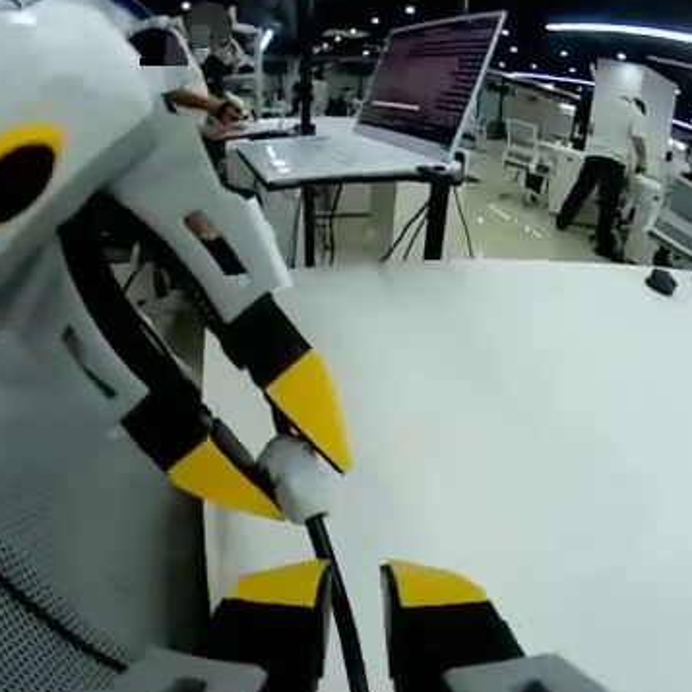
Tip to tip, the gland measures about 3.1 centimeters.
Edge to edge, the gland spans 1.9 centimeters.
In this image, the depth of the gland is roughly 13.4 centimeters.
